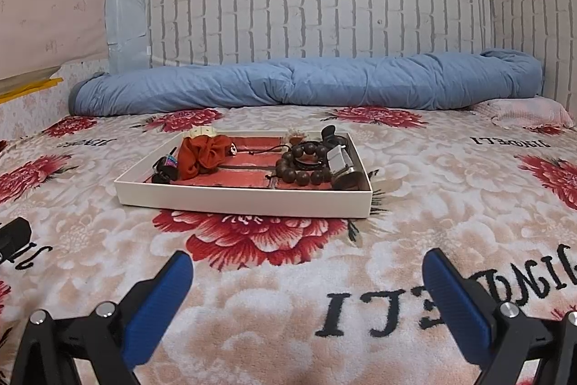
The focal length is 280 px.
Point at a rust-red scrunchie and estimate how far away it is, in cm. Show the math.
Location: (200, 154)
Endpoints: (203, 135), (206, 173)
Apparent size = √((206 - 203)² + (173 - 135)²) = 38 px
True size ≈ 5.8 cm
Depth = focal length · true size / apparent size = 280 · 5.8 / 38 = 42.7 cm
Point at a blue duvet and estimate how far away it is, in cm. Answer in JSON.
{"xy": [440, 80], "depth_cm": 84.0}
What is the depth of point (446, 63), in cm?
86.3
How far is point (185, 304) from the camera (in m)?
0.189
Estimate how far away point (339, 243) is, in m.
0.274
